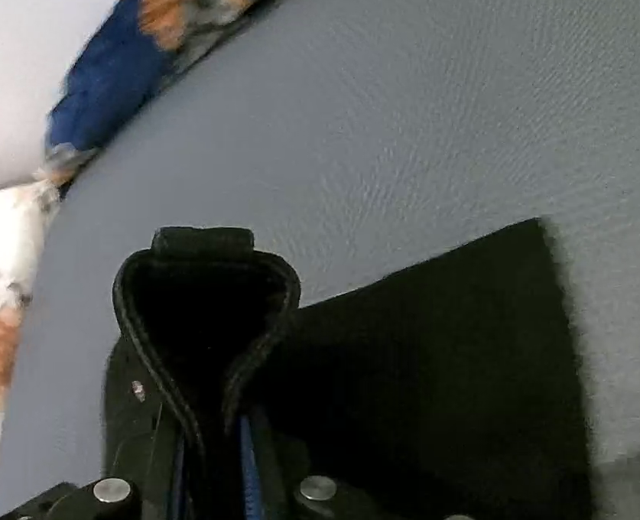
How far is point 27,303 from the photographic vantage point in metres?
0.652

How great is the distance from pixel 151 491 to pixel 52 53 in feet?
2.352

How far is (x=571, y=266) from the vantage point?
6.66 inches

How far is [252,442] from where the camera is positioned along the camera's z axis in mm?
90

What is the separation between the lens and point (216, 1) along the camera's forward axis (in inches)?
16.66

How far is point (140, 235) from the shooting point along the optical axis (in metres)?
0.432

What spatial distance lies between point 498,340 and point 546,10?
0.586 feet

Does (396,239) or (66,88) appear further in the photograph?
(66,88)

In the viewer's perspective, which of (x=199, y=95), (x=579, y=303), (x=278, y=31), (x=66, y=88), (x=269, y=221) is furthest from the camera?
(x=66, y=88)

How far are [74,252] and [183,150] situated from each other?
0.805ft

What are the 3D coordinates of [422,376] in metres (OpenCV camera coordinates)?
(0.044, 0.047, 0.189)

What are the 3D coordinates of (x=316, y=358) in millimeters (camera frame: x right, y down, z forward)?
(-1, 48, 227)

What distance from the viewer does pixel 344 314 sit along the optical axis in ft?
0.751

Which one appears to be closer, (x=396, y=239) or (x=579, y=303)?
(x=579, y=303)

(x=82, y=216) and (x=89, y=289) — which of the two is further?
(x=82, y=216)

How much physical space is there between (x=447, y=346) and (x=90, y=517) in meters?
0.153

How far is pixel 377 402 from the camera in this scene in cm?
19.7

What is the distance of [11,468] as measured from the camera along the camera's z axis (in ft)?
1.562

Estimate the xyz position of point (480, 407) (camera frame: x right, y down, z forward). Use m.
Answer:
(0.064, 0.054, 0.168)

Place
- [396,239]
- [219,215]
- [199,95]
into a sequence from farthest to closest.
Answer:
[199,95], [219,215], [396,239]

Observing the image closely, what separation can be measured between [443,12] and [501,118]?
0.099m

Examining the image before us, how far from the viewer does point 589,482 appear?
5.10 inches

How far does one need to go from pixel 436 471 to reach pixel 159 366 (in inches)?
4.84
